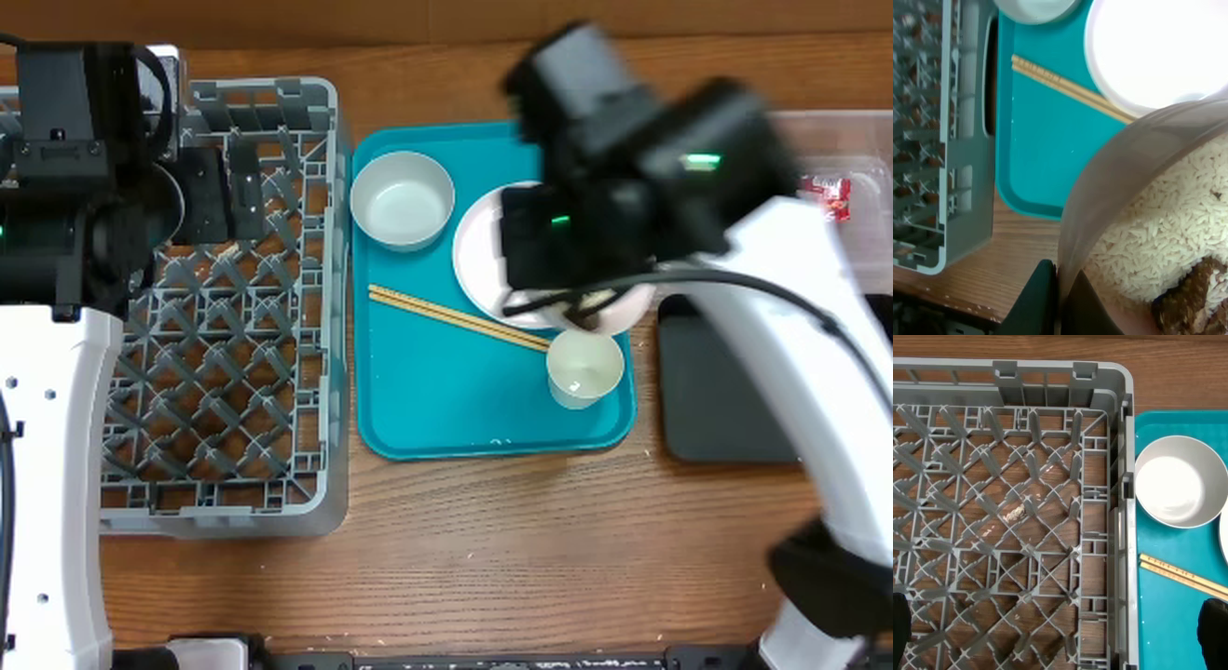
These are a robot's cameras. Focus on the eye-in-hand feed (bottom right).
Measured from the fingertips, the dish rack at pixel 944,372 is 387 millimeters away.
